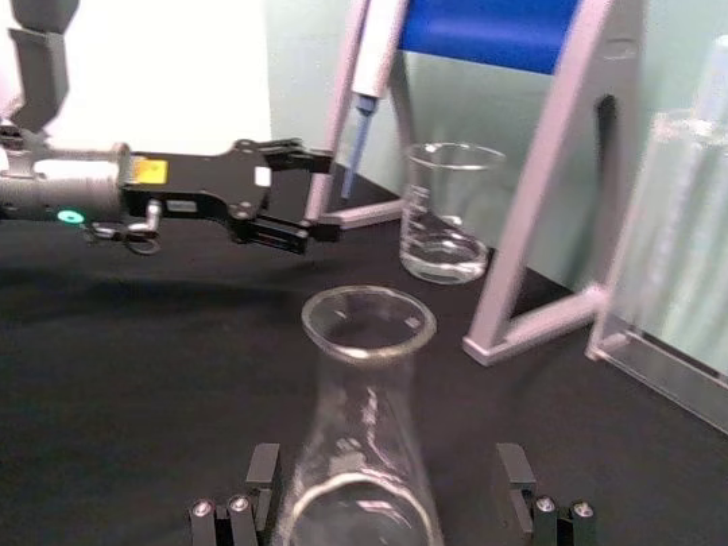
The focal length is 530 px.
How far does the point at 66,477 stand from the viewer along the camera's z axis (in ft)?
0.97

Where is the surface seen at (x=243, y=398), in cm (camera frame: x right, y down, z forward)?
(-8.2, 8.6, 35.9)

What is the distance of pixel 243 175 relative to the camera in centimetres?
37.7

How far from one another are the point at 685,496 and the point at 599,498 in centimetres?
5.1

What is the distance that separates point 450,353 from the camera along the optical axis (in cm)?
41.4

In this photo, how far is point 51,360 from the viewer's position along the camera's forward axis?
1.282 feet

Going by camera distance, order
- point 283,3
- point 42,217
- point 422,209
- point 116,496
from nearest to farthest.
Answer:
point 116,496, point 42,217, point 422,209, point 283,3

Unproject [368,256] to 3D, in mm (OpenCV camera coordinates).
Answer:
(5, -17, 565)

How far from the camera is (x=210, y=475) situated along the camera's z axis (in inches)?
11.83

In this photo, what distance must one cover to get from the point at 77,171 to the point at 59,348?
0.481 ft

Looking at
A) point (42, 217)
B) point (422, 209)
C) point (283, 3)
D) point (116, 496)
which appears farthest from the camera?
point (283, 3)

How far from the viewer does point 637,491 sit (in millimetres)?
298

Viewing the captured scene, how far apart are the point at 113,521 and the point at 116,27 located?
0.91 metres

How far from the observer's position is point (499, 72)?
1.763 ft

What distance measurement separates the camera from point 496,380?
15.15 inches

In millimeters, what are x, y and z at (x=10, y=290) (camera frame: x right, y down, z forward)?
(-323, 16, 480)

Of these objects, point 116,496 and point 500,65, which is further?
point 500,65

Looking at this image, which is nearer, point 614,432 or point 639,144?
point 614,432

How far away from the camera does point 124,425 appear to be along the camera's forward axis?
1.095 ft

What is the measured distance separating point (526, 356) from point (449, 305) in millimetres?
92

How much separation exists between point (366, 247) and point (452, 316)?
158 mm

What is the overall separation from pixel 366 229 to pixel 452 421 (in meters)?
0.33

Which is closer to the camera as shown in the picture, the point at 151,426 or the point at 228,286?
the point at 151,426
